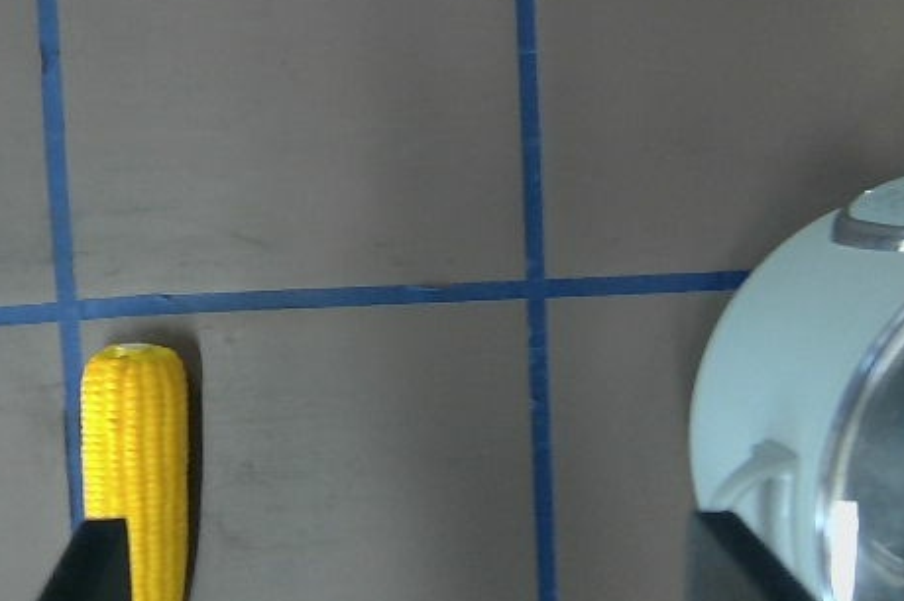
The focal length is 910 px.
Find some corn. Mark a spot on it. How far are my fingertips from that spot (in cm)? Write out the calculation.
Where the fingertips would meet: at (399, 535), depth ≈ 16.0 cm
Corn: at (134, 407), depth ≈ 42.0 cm
Forward = object depth − fingertip depth = 42.0 − 16.0 = 26.0 cm
Right of the fingertips ≈ -10.3 cm
Down from the fingertips ≈ 3.5 cm
Distance = √(forward² + right² + down²) = √(26.0² + (-10.3)² + 3.5²) = 28.2 cm
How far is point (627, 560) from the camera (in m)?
0.473
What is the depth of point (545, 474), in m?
0.471
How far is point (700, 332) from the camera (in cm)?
46.8
